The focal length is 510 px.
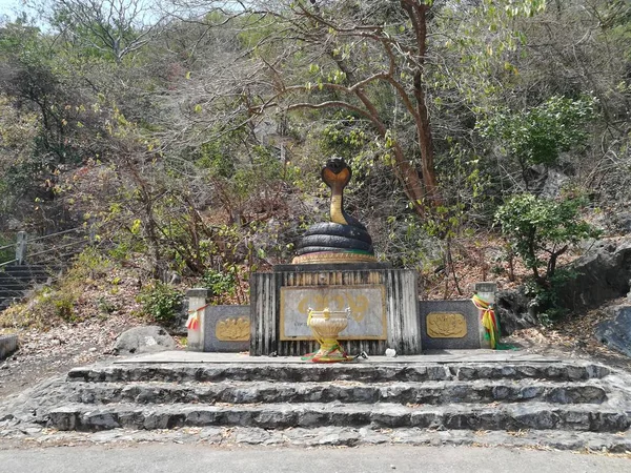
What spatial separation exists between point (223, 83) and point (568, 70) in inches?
400

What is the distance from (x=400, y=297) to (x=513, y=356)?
5.92 ft

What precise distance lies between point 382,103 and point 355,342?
10403mm

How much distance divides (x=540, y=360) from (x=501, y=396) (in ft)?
3.31

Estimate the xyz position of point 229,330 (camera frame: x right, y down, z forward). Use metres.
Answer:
(-1.45, 1.59, 8.55)

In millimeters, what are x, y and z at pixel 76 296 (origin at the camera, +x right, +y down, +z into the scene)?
(-5735, 1449, 12109)

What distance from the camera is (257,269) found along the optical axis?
37.5 feet

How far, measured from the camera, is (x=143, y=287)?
12.5 metres

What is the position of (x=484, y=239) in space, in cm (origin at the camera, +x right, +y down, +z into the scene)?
(439, 7, 1312)

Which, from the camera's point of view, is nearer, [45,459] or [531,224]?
[45,459]

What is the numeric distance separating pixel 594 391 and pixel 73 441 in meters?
5.65

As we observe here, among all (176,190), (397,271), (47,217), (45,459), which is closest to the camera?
(45,459)

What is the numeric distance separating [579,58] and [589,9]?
1.60 meters

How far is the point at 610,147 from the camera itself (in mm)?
12719

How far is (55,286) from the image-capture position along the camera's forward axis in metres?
12.9

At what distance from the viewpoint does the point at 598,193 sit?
13.0 metres

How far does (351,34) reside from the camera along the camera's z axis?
941 cm

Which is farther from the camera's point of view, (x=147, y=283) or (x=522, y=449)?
(x=147, y=283)

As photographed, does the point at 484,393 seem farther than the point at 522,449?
Yes

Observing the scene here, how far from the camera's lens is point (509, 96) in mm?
13844

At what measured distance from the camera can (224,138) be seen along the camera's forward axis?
13406 mm

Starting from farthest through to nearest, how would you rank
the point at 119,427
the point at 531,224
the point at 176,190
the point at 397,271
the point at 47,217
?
the point at 47,217 → the point at 176,190 → the point at 531,224 → the point at 397,271 → the point at 119,427

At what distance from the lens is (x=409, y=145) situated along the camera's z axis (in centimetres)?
1454
